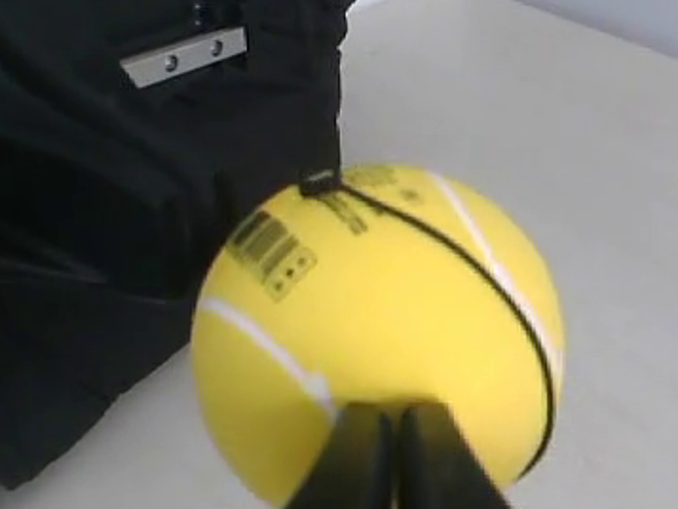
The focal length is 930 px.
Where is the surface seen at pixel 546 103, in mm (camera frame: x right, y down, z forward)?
(169, -124, 752)

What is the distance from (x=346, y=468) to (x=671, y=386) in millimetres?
391

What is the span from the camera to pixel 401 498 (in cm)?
9.9

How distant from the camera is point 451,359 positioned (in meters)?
0.114

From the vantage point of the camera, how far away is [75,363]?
0.476 meters

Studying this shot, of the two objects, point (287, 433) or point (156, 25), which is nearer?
point (287, 433)

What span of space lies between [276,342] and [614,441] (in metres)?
0.348

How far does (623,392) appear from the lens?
1.492ft

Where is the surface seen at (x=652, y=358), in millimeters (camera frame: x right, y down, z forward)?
(159, 53, 470)

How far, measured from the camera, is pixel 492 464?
11.9 cm

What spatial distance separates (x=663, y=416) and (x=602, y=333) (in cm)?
7.0

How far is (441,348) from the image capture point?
11.3cm

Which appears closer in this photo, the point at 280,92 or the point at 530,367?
the point at 530,367

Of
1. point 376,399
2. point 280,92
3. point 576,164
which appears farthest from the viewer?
point 576,164

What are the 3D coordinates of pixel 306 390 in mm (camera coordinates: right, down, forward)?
(-4, 17, 116)

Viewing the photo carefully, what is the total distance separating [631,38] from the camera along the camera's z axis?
82.8cm

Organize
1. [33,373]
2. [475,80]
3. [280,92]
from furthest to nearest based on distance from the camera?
[475,80]
[280,92]
[33,373]

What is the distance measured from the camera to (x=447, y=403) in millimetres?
118

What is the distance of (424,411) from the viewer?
0.366 feet

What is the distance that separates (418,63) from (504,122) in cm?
17.2

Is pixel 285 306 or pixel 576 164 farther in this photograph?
pixel 576 164

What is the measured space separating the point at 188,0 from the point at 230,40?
0.034m
